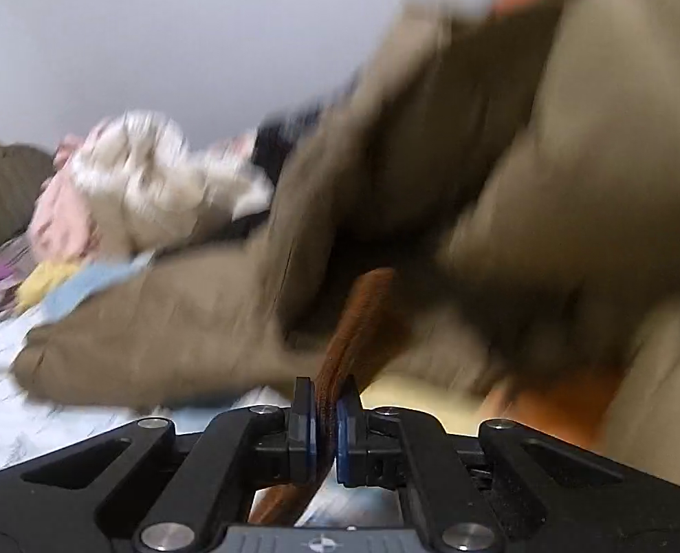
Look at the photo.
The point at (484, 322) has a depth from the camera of 258 millimeters.
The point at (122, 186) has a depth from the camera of 724 millimeters.
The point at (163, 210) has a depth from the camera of 689 millimeters.
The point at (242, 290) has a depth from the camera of 348 millimeters.
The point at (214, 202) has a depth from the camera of 672 millimeters.
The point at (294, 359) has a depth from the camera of 280 millimeters.
